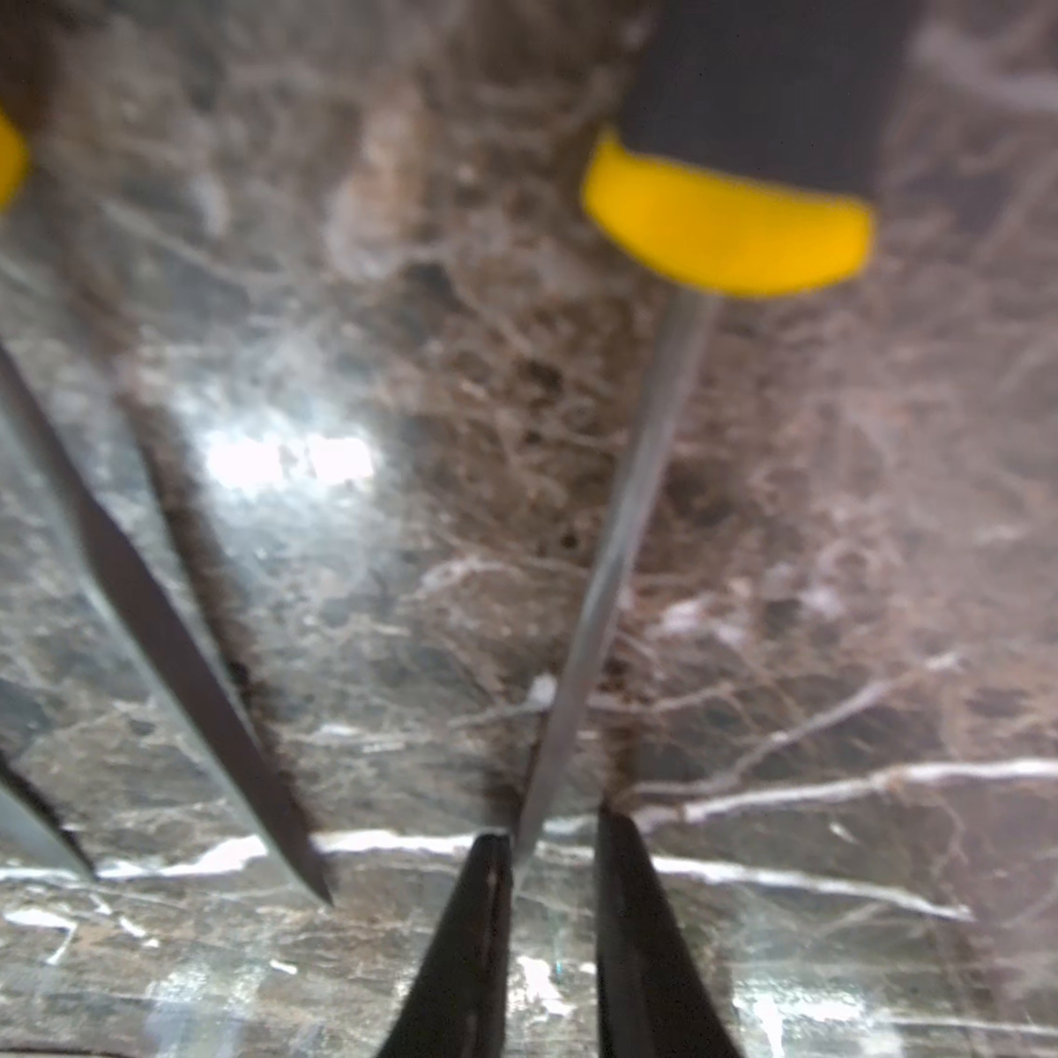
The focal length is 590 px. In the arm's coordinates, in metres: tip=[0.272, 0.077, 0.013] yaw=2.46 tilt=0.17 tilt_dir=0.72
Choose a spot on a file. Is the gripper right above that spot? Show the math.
File: at (619, 513)
Spot straight below the gripper: (566, 833)
Gap right in the image: about 0.003 m
Gap up in the image: about 0.063 m
Image right, in the arm's axes = (cos(yaw), sin(yaw)) = (cos(2.46), sin(2.46)) = (-0.777, 0.630)
Image up, in the arm's axes = (-sin(yaw), cos(yaw)) = (-0.630, -0.777)
Move = gap right * image right + gap up * image up = 0.003 * (-0.777, 0.630) + 0.063 * (-0.630, -0.777) = (-0.042, -0.047) m
Target = tip + move = (0.272, 0.077) + (-0.042, -0.047) = (0.230, 0.030) m
Length of the move = sqrt((-0.042)^2 + (-0.047)^2) = 0.063 m
Lined up (within 0.02 m)? 0.063 >= 0.02, so no
